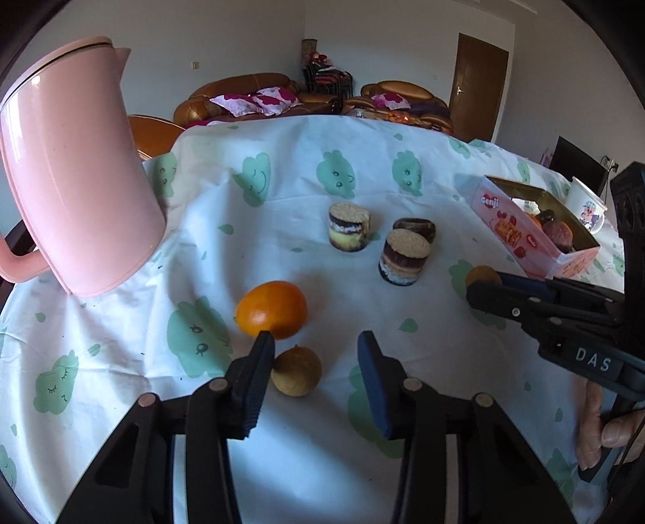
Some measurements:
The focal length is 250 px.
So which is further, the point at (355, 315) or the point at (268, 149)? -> the point at (268, 149)
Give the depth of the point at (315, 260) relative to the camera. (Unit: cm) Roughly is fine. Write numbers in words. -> nineteen centimetres
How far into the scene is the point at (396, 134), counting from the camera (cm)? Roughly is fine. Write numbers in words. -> twenty-seven centimetres
